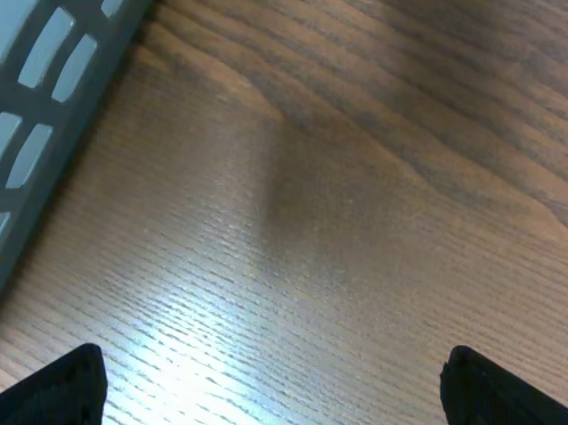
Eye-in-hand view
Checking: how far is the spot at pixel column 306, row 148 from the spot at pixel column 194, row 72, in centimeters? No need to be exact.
7 centimeters

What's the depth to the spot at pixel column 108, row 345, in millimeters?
209 millimeters

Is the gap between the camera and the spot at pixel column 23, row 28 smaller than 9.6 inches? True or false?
true

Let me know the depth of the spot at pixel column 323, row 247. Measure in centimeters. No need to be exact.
21 centimeters

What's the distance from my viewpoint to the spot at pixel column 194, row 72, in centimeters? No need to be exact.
21 centimeters

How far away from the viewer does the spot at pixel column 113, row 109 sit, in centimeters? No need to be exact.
21 centimeters

